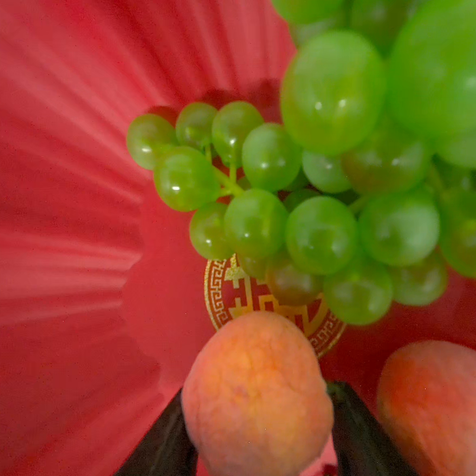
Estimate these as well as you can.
If the peach @ (257, 399) is ranked as more distant from the camera than the gold emblem @ (216, 294), is that ranking correct or wrong? Return JSON. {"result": "wrong"}
A rope from the camera is just long enough to reach the peach @ (257, 399). Would it reach the gold emblem @ (216, 294) too? Return JSON. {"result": "no"}
